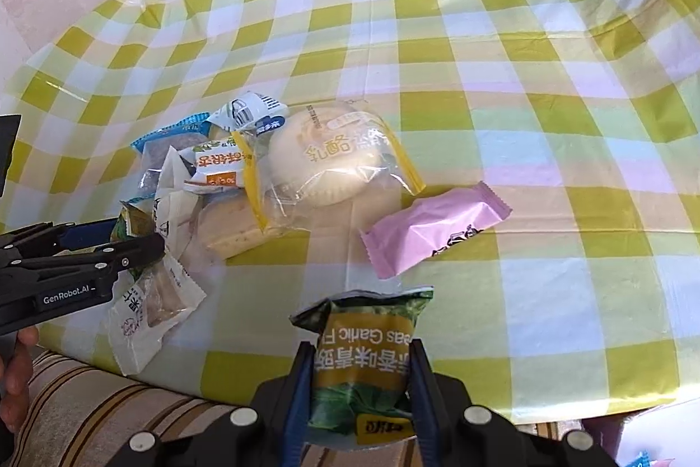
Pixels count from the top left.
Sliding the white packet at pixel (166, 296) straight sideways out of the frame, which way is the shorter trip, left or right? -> left
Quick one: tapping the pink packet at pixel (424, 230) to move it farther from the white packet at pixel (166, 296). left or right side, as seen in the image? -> left
